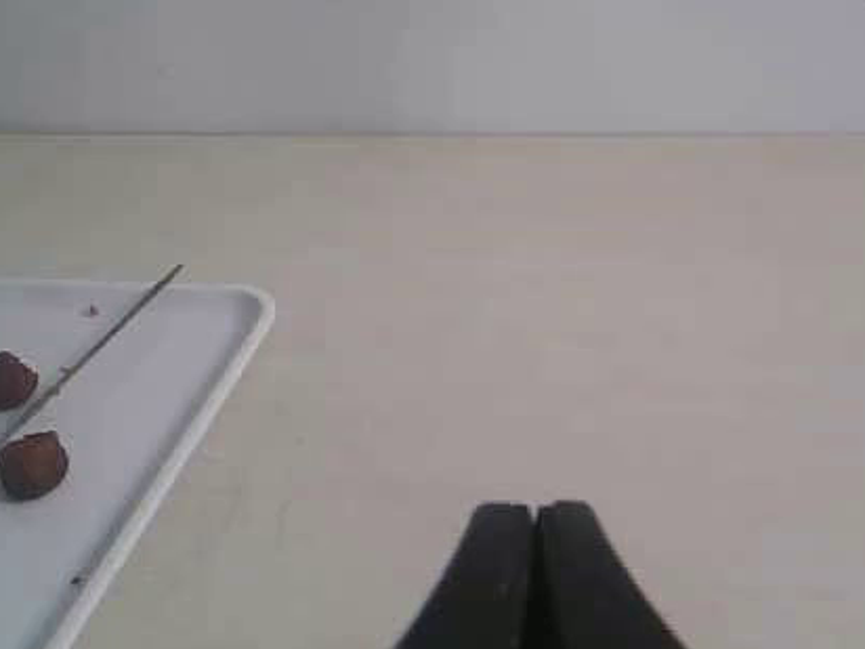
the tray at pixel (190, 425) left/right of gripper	left
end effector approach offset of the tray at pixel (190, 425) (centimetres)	27
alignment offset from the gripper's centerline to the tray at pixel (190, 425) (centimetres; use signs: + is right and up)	(-13, -12)
